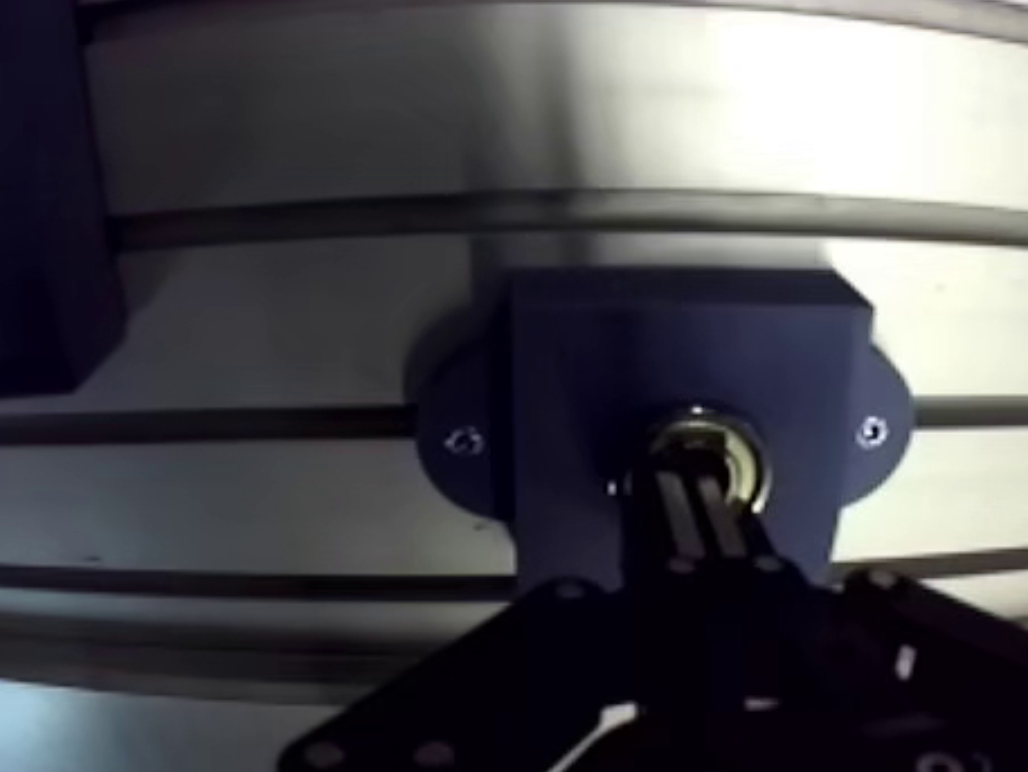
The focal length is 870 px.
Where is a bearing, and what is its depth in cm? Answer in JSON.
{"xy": [736, 442], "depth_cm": 17.5}
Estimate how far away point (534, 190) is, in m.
0.182
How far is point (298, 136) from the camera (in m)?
0.172
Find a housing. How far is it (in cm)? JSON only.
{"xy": [574, 397], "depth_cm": 17.4}
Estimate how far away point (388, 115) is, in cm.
17.1
